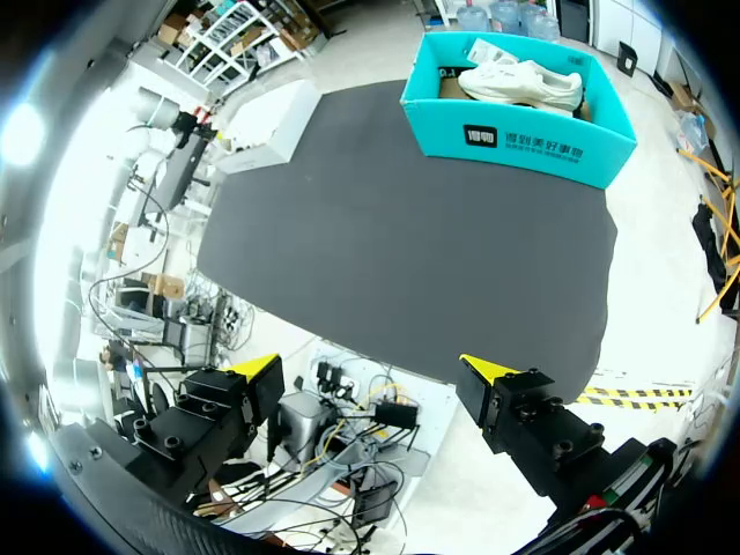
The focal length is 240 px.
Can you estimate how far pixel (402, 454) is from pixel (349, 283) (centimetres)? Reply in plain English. The Euclidean distance from pixel (349, 283) to pixel (402, 454) measures 85.2 cm.
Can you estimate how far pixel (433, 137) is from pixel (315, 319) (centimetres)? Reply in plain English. The Euclidean distance from pixel (315, 319) to pixel (433, 137) measures 43.1 cm.
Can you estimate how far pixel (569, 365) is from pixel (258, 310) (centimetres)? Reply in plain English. The Euclidean distance from pixel (258, 310) to pixel (569, 365) measures 177.5 cm.
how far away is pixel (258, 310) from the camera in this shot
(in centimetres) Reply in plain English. The range from the camera to pixel (258, 310) is 163.2 cm.
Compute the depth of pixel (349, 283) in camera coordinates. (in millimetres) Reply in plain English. Relative to the camera, pixel (349, 283) sits at a depth of 479 mm.
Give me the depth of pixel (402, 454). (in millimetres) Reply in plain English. The z-distance from the camera to pixel (402, 454) is 830 mm.
